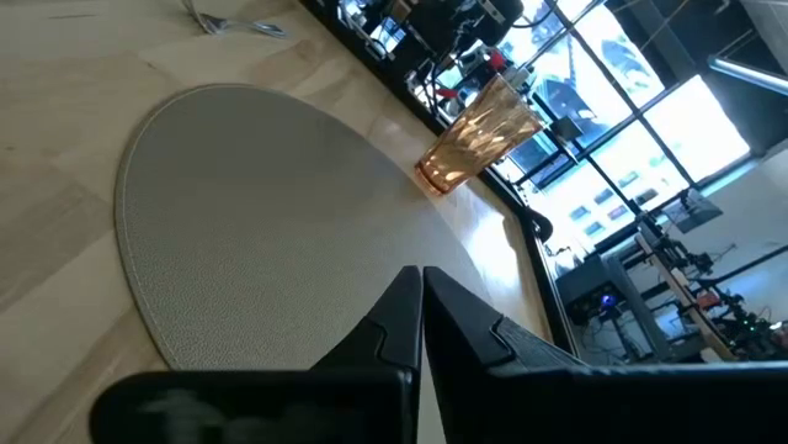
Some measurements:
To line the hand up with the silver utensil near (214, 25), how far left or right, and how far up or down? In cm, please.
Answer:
Left: 18.8 cm / up: 9.9 cm.
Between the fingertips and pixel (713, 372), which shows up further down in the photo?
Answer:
Pixel (713, 372).
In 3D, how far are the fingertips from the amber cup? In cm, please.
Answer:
About 40.6 cm.
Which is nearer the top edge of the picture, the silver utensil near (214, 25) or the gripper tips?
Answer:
The silver utensil near (214, 25).
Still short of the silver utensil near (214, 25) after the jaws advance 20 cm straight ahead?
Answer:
Yep.
